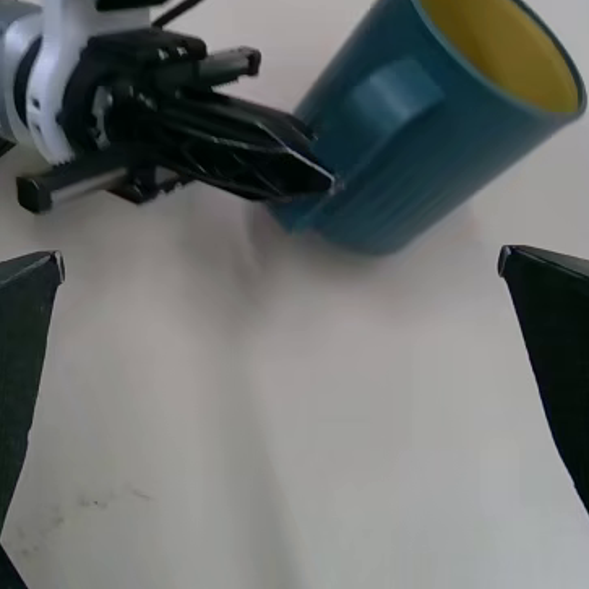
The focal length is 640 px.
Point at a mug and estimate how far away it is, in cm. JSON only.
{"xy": [451, 81], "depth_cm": 20.1}
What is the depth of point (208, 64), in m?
0.249
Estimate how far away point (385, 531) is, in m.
0.221
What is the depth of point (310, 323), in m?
0.272
